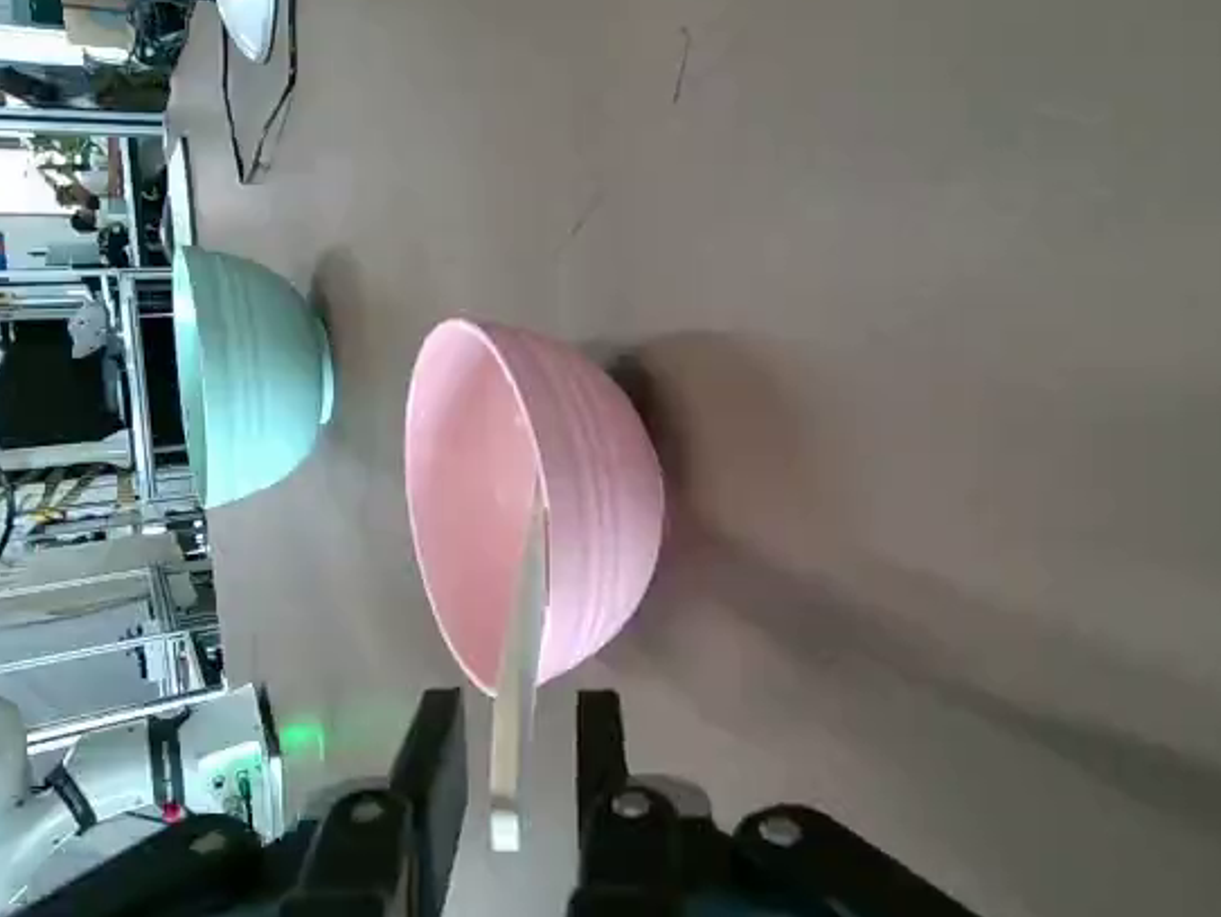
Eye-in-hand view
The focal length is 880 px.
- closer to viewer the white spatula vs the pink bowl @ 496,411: the white spatula
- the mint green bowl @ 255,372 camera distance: 590 mm
